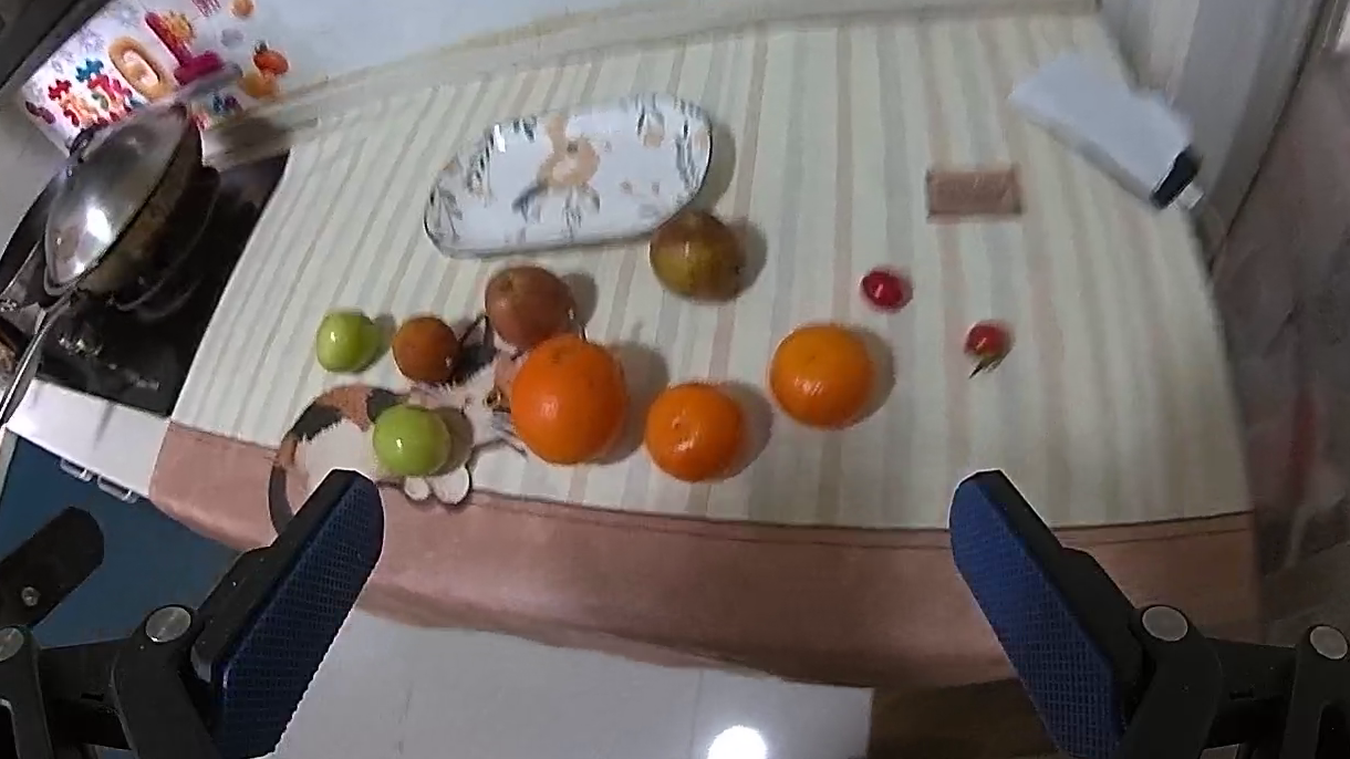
Question: What's the camera's distance to the floral plate at column 588, row 175? A rough figure will do.
Answer: approximately 0.60 m

Question: width of the orange at column 569, row 390? A rough figure will do.
Answer: approximately 0.08 m

